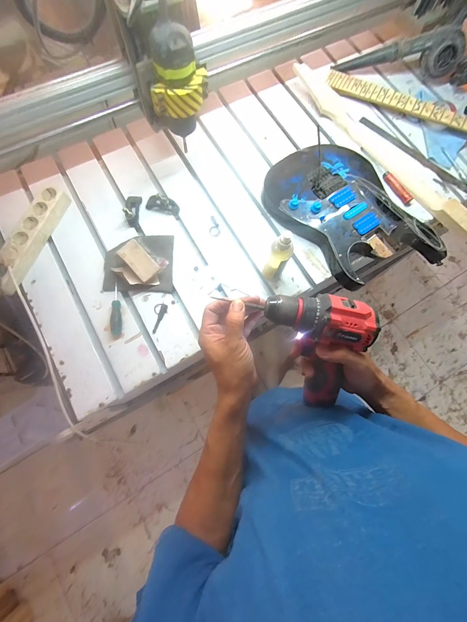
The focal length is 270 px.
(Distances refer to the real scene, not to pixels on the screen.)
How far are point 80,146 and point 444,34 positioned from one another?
42.75 inches

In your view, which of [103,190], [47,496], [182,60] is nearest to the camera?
[182,60]

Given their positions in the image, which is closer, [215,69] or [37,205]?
[37,205]

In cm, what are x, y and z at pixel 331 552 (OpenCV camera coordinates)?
(6.6, 16.3, 17.9)

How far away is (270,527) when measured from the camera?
0.215 meters

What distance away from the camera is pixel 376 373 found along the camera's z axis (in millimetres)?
365

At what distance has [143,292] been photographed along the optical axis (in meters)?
0.638

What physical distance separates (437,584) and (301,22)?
4.130ft

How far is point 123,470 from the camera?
1246 mm

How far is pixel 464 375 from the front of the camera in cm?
137.9

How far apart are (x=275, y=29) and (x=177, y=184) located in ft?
2.026

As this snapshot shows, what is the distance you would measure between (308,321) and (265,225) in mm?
448

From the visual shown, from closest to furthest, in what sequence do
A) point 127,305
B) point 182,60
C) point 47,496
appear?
point 182,60
point 127,305
point 47,496

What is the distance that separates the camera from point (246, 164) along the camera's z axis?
2.518 feet

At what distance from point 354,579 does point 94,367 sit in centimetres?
57.8

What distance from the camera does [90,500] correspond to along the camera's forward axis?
1211 mm

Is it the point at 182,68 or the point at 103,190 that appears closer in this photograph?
the point at 182,68

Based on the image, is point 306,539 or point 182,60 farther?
point 182,60

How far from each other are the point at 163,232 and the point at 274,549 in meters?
0.655

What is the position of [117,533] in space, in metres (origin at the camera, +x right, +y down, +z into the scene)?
(-0.515, 0.987, 1.176)

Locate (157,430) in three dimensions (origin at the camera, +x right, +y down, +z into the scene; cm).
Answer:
(-36.4, 57.2, 126.8)

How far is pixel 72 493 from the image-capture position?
121.7 centimetres

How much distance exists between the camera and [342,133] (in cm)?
77.5
